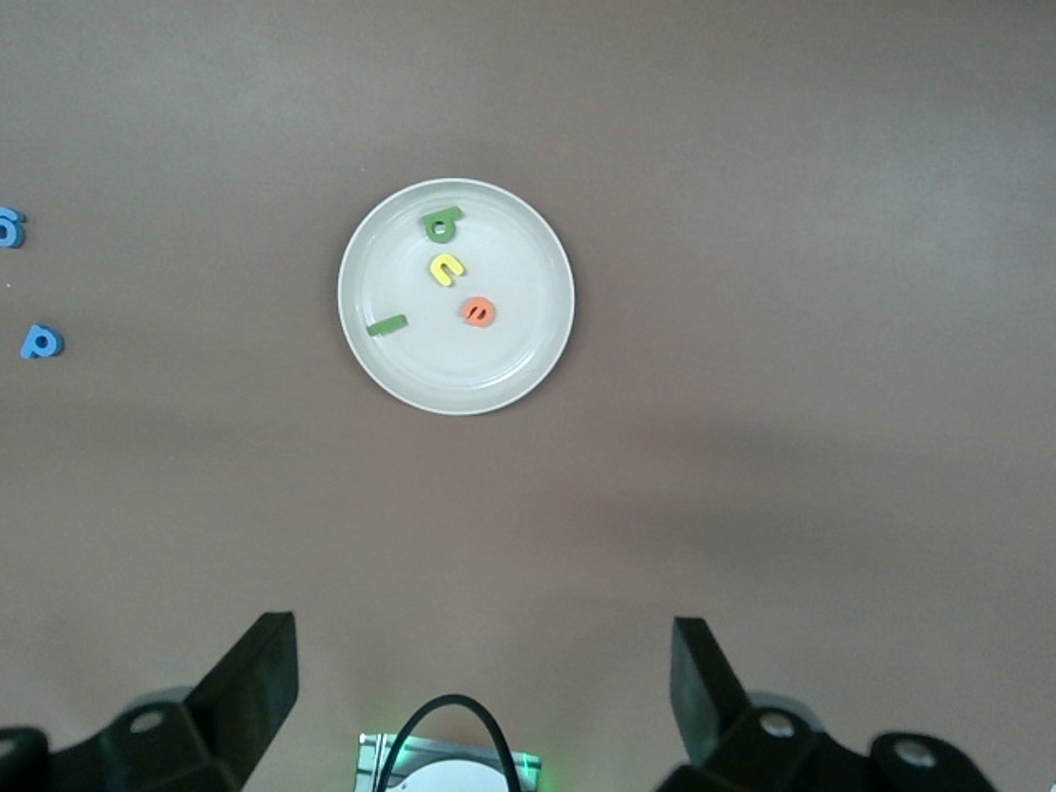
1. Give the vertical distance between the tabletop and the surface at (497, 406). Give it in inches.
0.8 inches
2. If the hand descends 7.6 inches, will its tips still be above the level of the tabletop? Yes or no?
yes
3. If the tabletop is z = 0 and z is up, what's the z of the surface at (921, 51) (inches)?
0.0 inches
